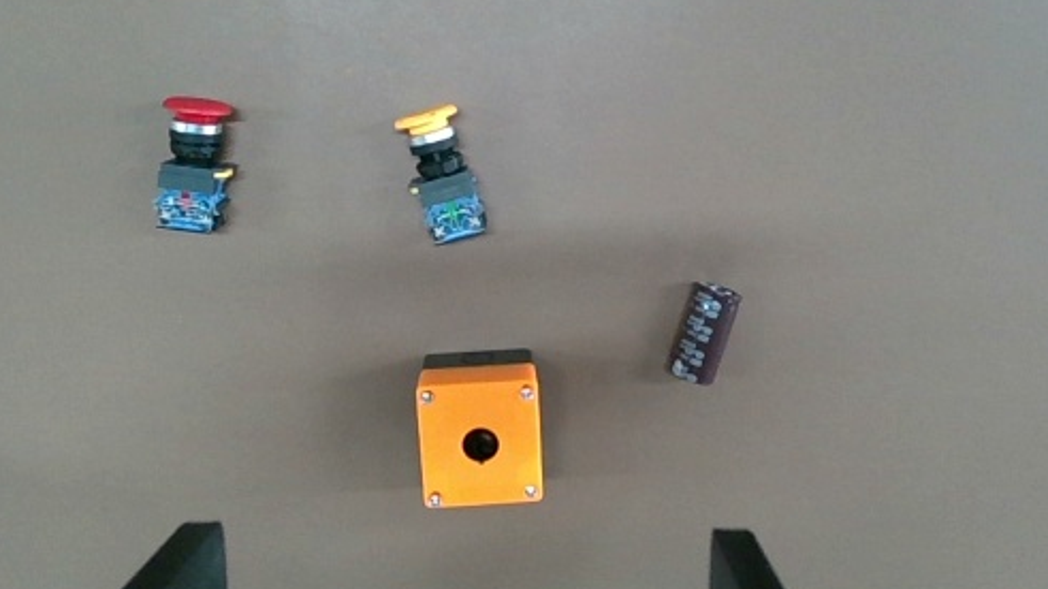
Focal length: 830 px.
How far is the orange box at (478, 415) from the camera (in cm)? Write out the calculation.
Real size ≈ 9.3 cm
Edge pixels: (475, 354), (483, 505)
Size in the image = √((483 − 475)² + (505 − 354)²) = 151 px
Distance from the camera = focal length × real size / size in the image = 830 × 9.3 / 151 = 51.1 cm
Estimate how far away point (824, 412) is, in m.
0.571
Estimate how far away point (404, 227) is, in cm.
53.0
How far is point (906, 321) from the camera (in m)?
0.561
